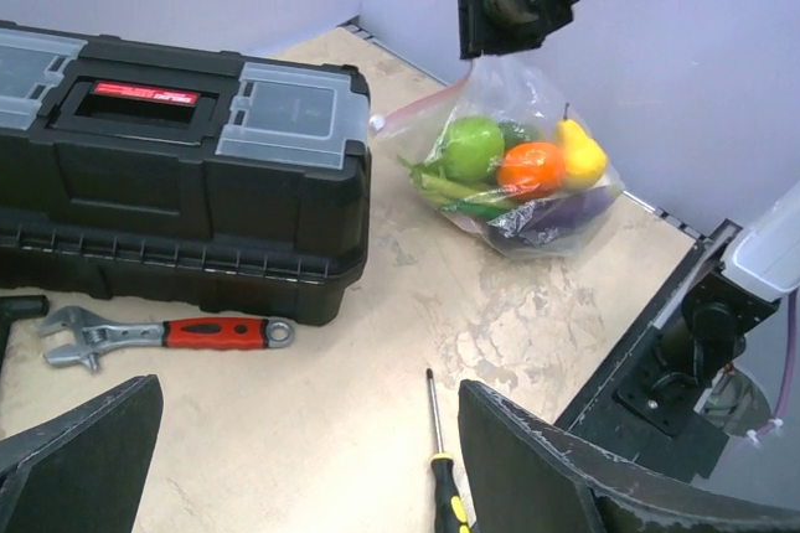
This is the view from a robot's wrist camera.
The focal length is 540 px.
Guess how far the red-handled wrench @ (216, 331) is from the lens. Answer: That's 555 mm.
Estimate the bag's real width, not how big it looks in the image. Answer: It measures about 272 mm.
the orange how wide Answer: Close to 82 mm.
If I'm looking through this camera, how far away is the orange? Answer: 639 mm or so.
